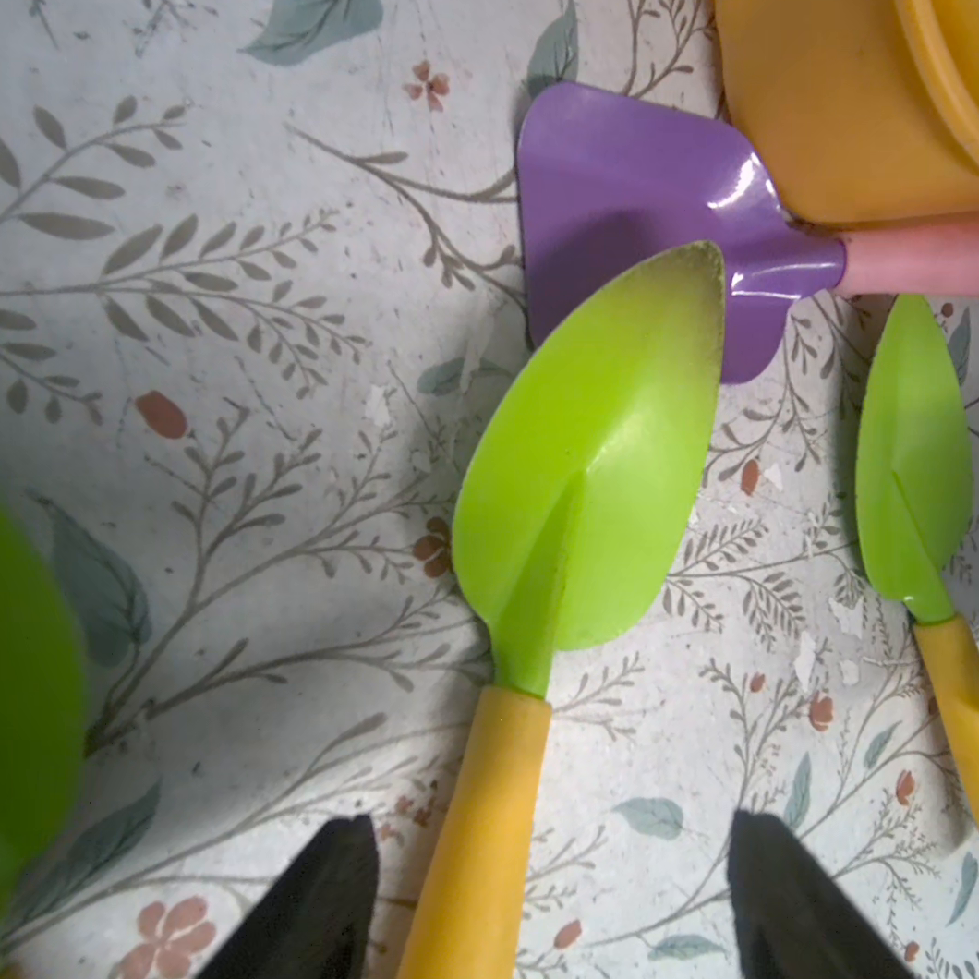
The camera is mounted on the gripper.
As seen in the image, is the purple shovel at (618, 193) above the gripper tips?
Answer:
yes
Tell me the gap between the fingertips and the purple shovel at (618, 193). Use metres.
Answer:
0.147 meters
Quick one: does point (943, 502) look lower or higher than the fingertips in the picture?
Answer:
higher
